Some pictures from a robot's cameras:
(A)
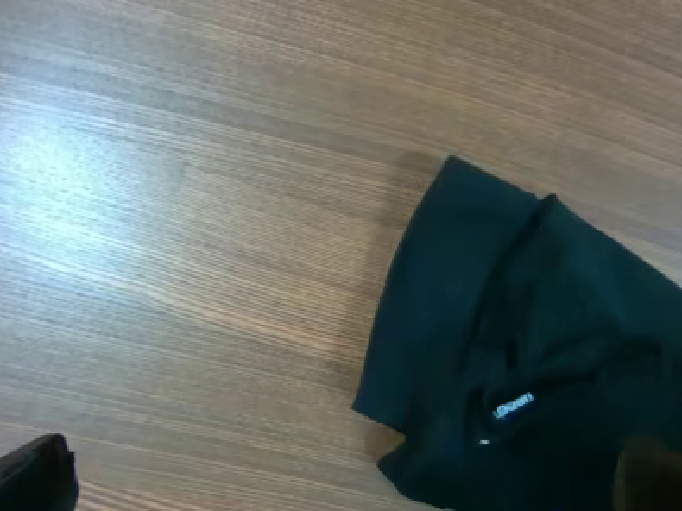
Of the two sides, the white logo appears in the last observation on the right.
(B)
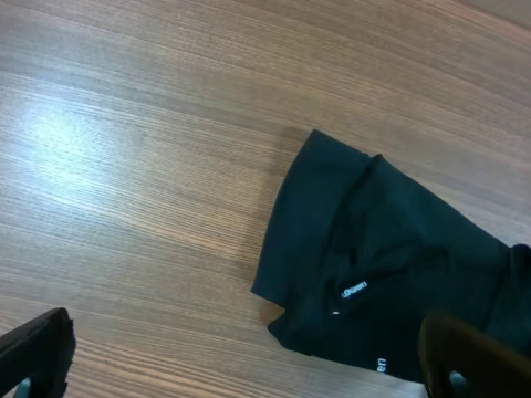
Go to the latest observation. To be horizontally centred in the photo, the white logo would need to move left.
